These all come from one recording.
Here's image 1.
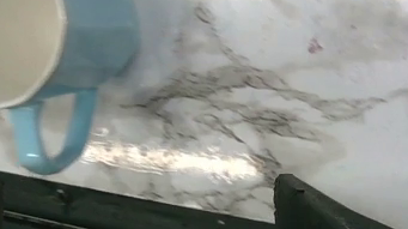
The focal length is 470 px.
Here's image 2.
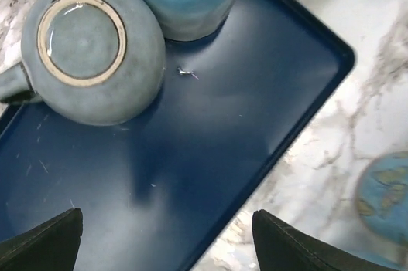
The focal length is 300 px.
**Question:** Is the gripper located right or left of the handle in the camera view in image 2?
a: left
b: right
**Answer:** b

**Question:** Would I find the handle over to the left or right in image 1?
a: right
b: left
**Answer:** b

